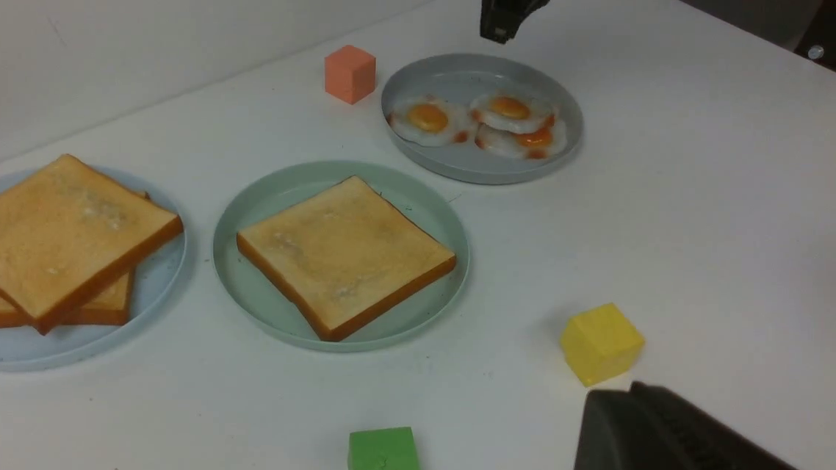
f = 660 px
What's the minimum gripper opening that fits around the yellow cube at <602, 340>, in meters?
0.047 meters or so.

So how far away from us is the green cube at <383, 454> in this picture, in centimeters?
Close to 34.8 centimeters.

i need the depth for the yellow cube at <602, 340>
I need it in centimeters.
The yellow cube at <602, 340> sits about 41.3 centimeters away.

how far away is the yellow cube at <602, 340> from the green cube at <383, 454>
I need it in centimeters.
They're about 16.1 centimeters apart.

